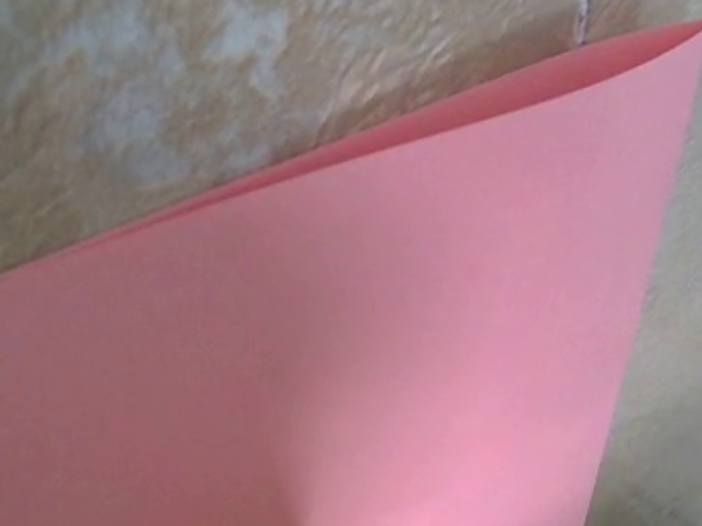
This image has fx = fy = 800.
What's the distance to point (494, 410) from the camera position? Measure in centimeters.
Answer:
It's roughly 9.8 cm from the lens.
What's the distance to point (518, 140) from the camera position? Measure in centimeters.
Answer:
It's roughly 7.7 cm from the lens.
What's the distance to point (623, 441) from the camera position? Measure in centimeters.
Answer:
It's roughly 13.4 cm from the lens.
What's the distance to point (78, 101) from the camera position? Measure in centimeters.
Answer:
It's roughly 5.1 cm from the lens.
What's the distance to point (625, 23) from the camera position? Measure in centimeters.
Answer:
It's roughly 8.3 cm from the lens.
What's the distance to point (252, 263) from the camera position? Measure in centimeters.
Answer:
It's roughly 6.4 cm from the lens.
